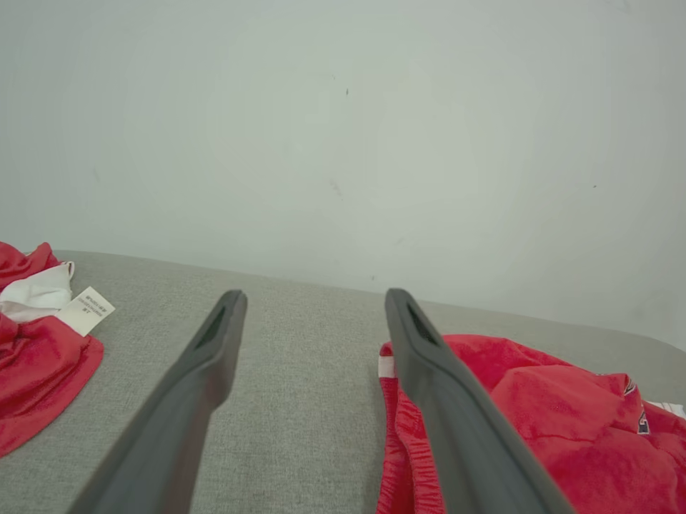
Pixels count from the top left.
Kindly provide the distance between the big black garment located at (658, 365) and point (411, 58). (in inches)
no big black garment visible

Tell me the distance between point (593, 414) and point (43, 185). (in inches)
30.9

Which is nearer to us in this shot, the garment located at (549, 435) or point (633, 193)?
garment located at (549, 435)

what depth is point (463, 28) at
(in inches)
23.4

